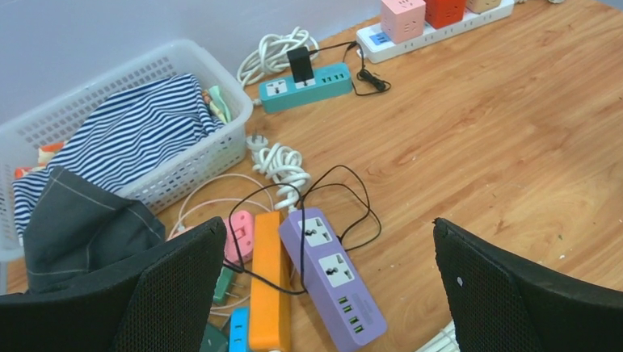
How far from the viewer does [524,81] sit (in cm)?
55.4

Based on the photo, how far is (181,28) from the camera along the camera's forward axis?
591mm

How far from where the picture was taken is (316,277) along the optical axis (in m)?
0.365

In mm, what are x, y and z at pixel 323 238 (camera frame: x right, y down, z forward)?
(14, 71, 395)

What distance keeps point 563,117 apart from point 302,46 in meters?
0.439

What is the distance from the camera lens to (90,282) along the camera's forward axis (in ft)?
0.260

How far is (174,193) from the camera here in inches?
19.63

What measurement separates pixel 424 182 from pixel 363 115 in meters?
0.161

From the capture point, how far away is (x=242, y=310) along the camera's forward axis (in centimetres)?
35.7

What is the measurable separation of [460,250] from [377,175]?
0.391 metres

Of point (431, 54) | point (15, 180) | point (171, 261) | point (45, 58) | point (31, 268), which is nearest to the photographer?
point (171, 261)

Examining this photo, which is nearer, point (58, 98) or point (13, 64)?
point (13, 64)

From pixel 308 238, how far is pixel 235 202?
0.169m

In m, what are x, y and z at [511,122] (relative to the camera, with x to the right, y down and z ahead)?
(0.302, -0.081, 0.510)

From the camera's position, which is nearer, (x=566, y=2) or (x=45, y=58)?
(x=45, y=58)

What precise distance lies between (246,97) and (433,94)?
0.306m

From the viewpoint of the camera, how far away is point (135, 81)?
1.952 feet

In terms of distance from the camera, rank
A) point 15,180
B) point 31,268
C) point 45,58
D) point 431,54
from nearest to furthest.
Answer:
point 31,268 → point 15,180 → point 45,58 → point 431,54

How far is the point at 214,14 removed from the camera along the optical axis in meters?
0.600

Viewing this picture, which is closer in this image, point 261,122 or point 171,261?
point 171,261

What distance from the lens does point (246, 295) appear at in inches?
16.88

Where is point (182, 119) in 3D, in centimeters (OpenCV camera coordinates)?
(-19.8, -8.8, 54.7)

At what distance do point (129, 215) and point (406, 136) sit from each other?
1.301ft
